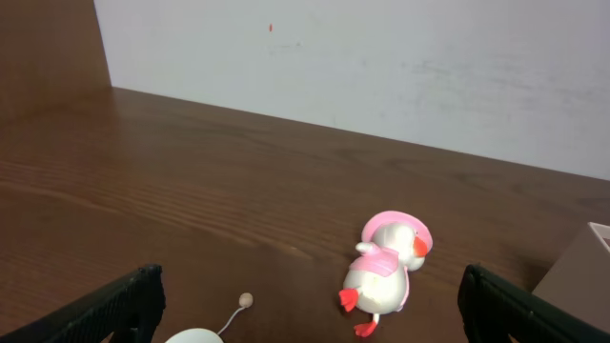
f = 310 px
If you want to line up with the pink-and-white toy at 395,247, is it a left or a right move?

right

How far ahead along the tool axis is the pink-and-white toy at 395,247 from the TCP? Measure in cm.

15.7 cm

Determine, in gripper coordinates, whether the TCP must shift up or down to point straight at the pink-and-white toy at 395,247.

down

